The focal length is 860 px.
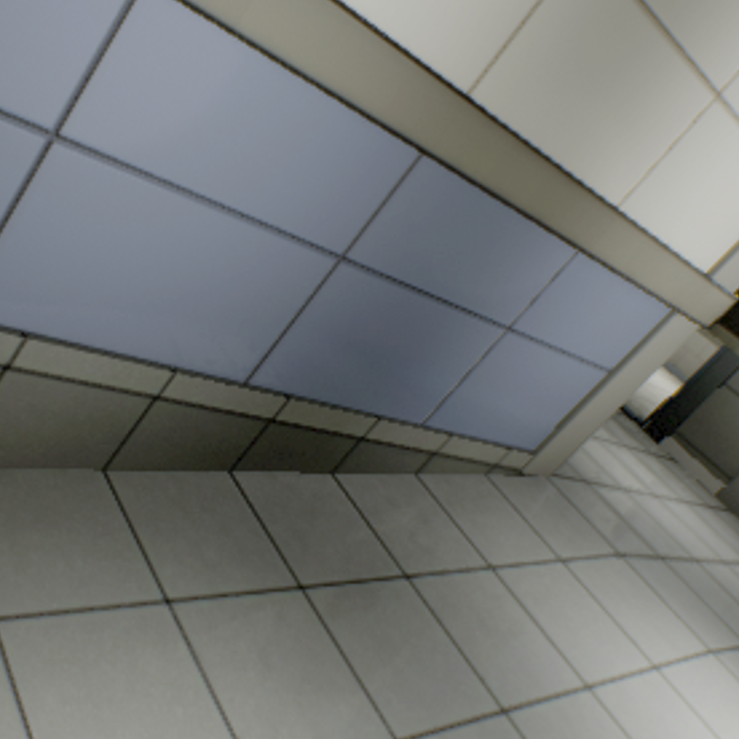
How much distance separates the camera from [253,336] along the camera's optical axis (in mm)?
2509

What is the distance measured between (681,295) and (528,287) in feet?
2.95

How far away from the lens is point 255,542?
8.76ft

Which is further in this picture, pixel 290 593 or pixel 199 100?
pixel 290 593

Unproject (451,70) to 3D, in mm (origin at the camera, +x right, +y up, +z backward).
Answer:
(189, 770, -2255)

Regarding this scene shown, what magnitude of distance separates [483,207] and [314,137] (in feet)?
2.50

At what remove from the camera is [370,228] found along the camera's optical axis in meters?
2.49

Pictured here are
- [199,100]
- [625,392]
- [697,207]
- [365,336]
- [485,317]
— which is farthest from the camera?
[625,392]

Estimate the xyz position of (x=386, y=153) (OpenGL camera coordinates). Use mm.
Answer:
(28, 580, -2321)

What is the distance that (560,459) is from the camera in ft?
14.3

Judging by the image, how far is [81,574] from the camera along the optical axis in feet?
6.98

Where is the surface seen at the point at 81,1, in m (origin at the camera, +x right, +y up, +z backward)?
(-0.56, 0.71, -1.55)

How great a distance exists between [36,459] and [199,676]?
741 mm

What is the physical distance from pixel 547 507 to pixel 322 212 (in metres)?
2.27

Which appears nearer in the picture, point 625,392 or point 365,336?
point 365,336

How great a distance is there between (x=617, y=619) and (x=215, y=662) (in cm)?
199

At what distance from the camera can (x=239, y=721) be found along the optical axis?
2087mm

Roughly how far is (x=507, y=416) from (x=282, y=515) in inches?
51.0

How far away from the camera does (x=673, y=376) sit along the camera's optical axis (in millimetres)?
12273

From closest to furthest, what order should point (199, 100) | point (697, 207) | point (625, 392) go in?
1. point (199, 100)
2. point (697, 207)
3. point (625, 392)

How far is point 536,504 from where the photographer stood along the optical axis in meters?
4.10

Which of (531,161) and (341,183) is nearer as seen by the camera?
(341,183)

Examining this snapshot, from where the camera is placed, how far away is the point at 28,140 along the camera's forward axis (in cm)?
167
